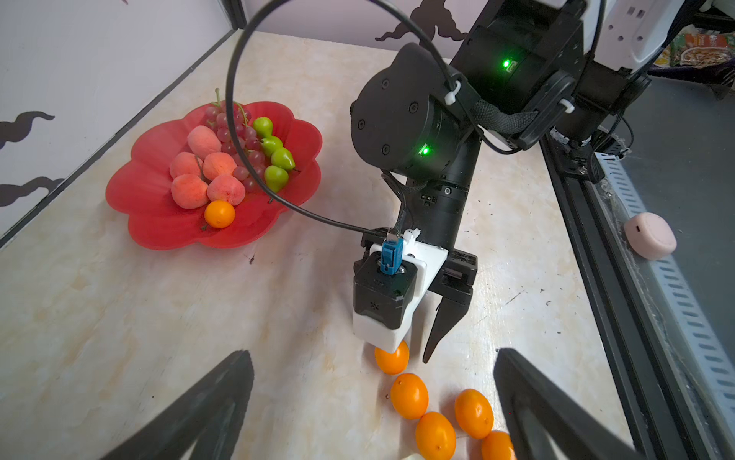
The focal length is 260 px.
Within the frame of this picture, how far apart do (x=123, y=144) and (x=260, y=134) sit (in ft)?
0.747

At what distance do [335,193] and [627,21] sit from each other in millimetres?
413

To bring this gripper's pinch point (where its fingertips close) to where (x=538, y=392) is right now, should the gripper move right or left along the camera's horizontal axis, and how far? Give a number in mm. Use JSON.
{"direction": "right", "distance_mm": 47}

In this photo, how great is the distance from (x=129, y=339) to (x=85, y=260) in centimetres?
12.3

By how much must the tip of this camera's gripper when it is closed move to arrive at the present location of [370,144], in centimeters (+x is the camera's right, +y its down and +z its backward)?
(0.0, -9.6, -7.6)

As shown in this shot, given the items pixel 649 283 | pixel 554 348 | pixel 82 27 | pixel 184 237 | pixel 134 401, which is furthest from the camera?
pixel 82 27

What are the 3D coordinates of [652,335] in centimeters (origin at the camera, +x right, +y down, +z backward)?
(31.5, 12.5, -28.7)

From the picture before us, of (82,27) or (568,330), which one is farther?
(82,27)

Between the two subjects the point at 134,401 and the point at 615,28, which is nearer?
the point at 134,401

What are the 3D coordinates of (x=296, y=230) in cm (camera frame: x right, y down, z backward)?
(-9.9, 1.6, -34.0)

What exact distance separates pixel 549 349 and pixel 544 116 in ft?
0.753

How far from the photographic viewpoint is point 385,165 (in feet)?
0.536

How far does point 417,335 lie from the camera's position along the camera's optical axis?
0.908 feet

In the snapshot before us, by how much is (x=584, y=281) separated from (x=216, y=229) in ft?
1.547

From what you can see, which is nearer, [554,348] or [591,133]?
[554,348]

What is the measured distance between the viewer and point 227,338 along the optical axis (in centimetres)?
26.4

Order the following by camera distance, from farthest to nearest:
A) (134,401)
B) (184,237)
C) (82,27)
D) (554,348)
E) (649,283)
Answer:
(82,27) → (649,283) → (184,237) → (554,348) → (134,401)

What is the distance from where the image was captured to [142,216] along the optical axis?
0.950ft

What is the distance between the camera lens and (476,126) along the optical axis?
19.0 centimetres

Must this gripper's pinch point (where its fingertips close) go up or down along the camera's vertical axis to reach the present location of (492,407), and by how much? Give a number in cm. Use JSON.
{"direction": "down", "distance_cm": 11.9}

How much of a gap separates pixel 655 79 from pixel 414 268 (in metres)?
0.889

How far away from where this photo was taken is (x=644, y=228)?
332mm

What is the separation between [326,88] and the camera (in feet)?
1.735

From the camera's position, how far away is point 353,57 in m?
0.607

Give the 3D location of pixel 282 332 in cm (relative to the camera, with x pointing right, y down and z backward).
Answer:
(-9.4, 11.3, -27.0)

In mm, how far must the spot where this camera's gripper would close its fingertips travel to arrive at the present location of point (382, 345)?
67

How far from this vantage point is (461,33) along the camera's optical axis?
649 mm
